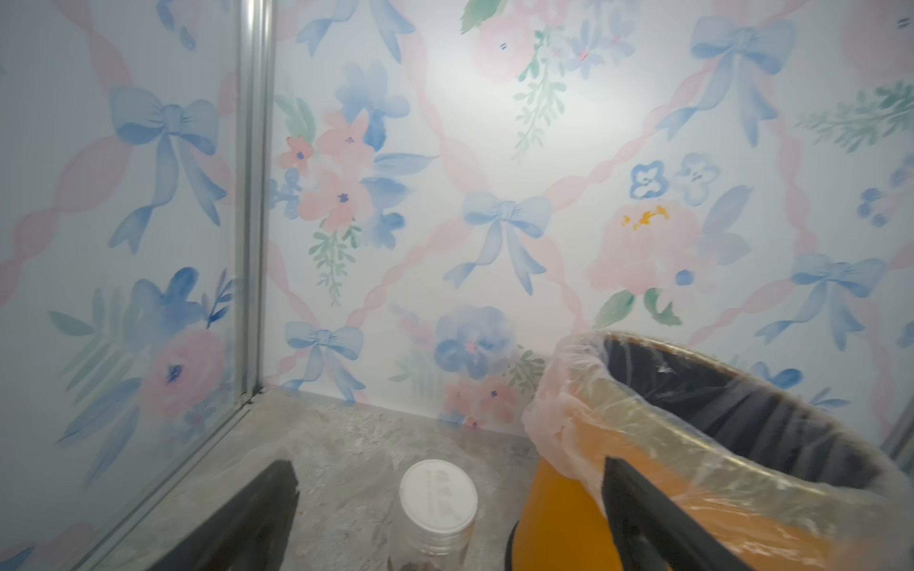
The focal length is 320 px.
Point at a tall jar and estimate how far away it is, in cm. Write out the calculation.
Location: (436, 504)
Edges: (393, 511), (473, 526)
Span in the image = √((473 − 393)² + (526 − 511)²) = 81 px
Real span ≈ 6.0 cm
Depth = focal length × real span ÷ span in the image = 320 × 6.0 ÷ 81 = 23.7 cm
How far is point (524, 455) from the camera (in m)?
0.547
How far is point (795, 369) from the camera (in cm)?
57.5
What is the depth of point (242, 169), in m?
0.518
